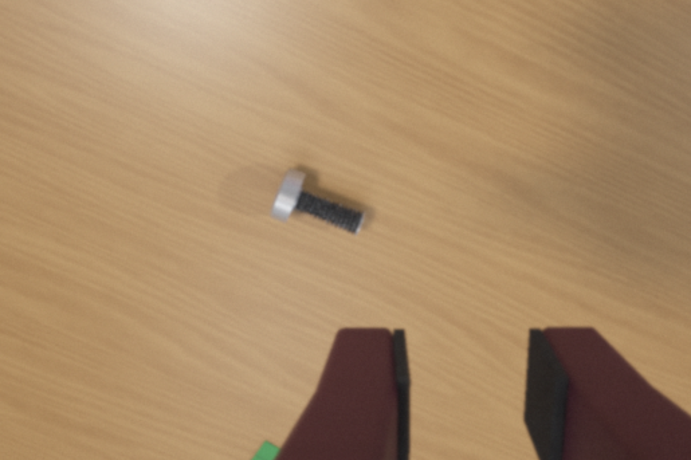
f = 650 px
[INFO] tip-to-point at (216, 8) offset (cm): left 8, up 6, forward 18
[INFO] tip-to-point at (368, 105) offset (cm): left 2, up 2, forward 18
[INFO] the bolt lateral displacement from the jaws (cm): left 4
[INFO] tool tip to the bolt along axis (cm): 17
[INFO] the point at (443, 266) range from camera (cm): 30
